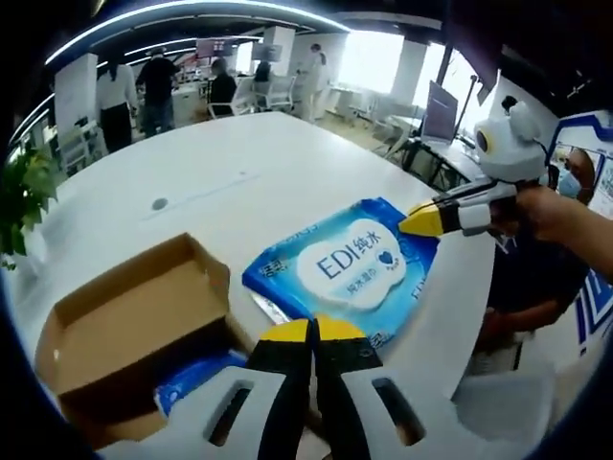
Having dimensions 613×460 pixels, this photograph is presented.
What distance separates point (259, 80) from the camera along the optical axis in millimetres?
2399

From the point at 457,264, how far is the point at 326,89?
149.23 inches

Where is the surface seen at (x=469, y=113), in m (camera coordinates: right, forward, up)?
(3.004, 2.540, 2.209)

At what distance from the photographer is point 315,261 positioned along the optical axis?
0.158 meters

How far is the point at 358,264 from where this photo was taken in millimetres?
165

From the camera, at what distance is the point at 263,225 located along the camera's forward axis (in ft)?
1.131

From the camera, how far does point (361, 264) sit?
16.5cm

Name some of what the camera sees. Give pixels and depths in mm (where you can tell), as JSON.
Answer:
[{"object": "round grommet", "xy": [159, 203], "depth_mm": 338}, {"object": "open brown shoe box", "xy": [135, 311]}]

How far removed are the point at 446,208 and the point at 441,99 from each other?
73.0cm

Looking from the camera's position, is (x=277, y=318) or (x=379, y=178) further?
(x=379, y=178)

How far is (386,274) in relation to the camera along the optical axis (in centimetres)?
16.3

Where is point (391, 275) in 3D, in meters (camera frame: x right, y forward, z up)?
(0.067, 0.164, -0.041)

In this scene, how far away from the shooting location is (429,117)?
1.880 feet

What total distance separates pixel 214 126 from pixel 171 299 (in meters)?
0.791

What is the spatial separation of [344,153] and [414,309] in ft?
1.740

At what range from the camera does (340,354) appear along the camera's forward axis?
6.8cm

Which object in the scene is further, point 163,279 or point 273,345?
point 163,279

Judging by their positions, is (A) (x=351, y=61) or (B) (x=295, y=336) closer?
(B) (x=295, y=336)
